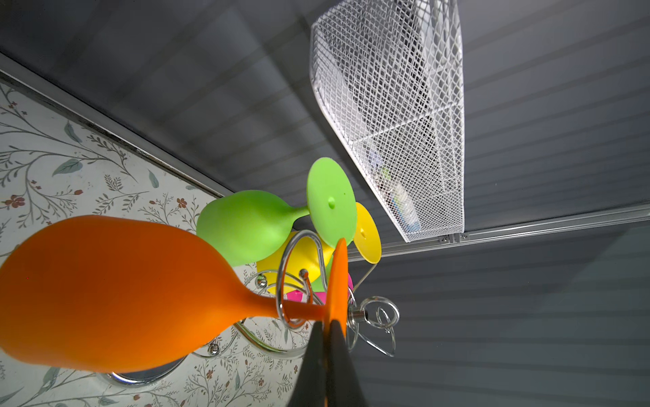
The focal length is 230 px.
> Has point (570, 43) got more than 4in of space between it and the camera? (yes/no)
yes
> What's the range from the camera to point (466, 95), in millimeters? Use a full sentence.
Point (466, 95) is at a depth of 329mm.
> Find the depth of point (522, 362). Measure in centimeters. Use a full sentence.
The depth of point (522, 362) is 60.4cm.
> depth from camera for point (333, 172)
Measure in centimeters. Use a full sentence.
Looking through the camera, point (333, 172) is about 22.0cm away.
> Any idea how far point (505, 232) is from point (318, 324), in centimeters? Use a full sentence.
The actual distance between point (505, 232) and point (318, 324) is close to 85.3cm.
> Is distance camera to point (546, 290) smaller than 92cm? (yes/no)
yes
